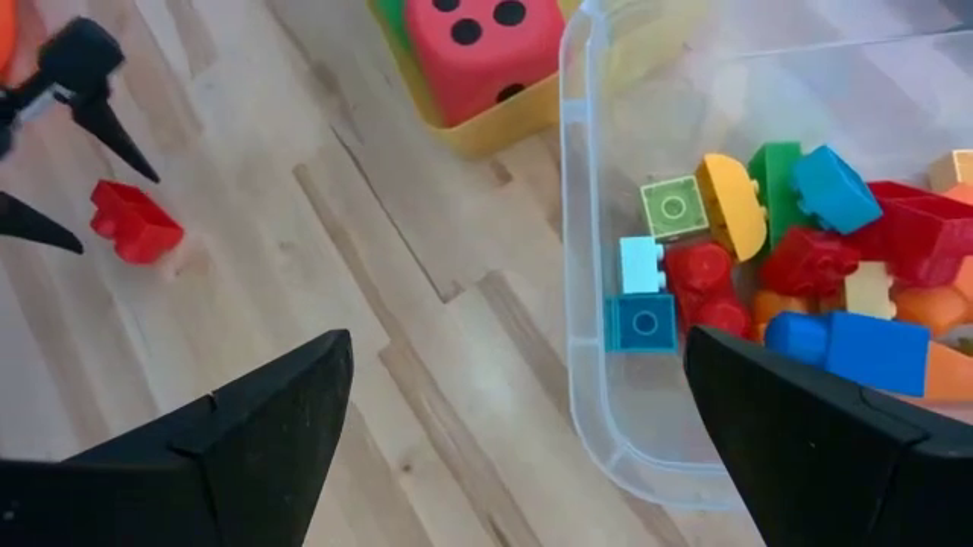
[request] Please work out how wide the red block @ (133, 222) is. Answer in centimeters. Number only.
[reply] 4.1
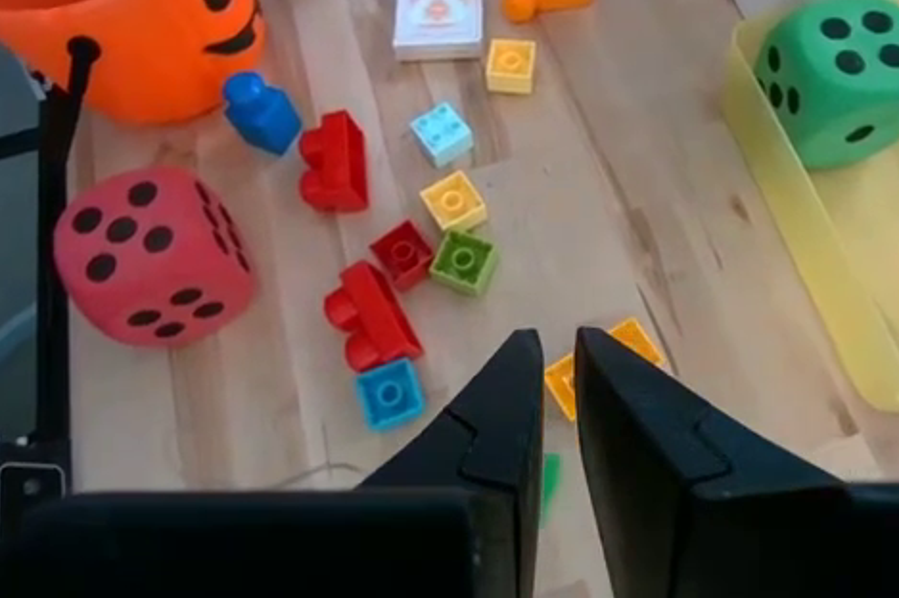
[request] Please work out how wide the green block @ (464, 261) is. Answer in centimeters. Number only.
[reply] 3.7
